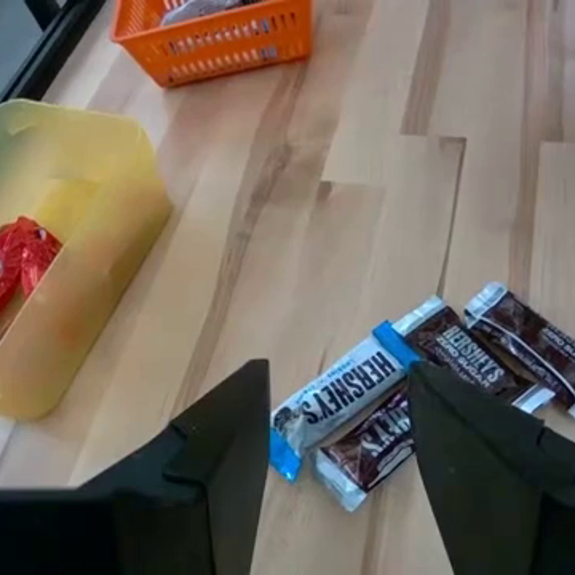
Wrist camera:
To get to the orange basket at 251,37, must the yellow bin at 53,165 move right or left in the picture?

right

With respect to the image's vertical axis, is the yellow bin at 53,165 displaced down or up from the orange basket at 251,37?

down

